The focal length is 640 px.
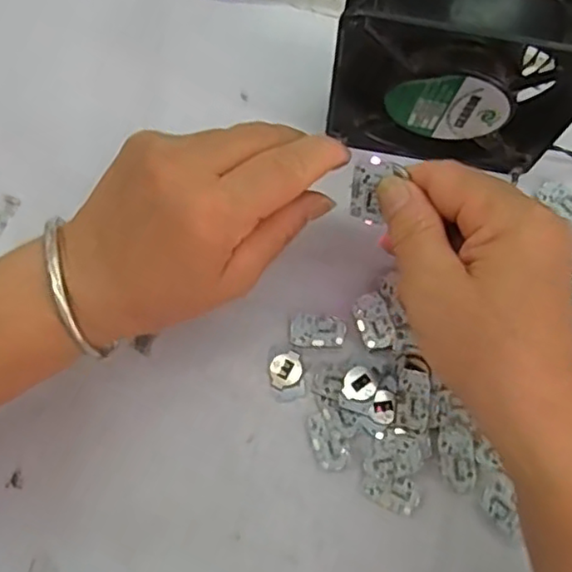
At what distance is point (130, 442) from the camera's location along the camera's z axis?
34.0 centimetres

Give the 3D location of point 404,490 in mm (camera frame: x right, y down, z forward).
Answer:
(61, 105, 327)

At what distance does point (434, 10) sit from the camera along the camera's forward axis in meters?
0.29

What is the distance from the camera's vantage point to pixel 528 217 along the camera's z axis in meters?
0.23

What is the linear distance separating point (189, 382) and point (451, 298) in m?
0.16

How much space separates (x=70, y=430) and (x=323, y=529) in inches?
5.54

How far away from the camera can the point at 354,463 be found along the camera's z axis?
33.0 centimetres

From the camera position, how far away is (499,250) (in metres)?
0.23

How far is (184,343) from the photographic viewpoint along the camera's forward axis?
0.35 m

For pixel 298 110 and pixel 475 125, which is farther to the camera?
pixel 298 110

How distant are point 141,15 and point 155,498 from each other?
282 millimetres

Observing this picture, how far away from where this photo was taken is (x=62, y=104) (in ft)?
1.24

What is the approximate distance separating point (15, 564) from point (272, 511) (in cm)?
12.9

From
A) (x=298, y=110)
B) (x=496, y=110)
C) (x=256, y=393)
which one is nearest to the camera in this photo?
(x=496, y=110)

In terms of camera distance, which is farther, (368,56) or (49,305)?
(368,56)

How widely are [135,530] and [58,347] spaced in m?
0.12

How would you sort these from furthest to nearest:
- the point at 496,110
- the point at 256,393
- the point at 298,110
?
the point at 298,110 > the point at 256,393 > the point at 496,110

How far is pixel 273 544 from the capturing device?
12.88 inches

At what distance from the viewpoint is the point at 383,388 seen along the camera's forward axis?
33.7 cm

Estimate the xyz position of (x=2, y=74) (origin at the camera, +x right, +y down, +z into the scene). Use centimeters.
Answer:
(-16.7, -12.4, 38.2)

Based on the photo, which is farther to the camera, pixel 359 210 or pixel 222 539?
pixel 222 539

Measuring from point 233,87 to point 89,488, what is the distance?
24.0 centimetres

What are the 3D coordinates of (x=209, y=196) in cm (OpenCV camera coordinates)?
(-2.8, -3.3, 23.7)
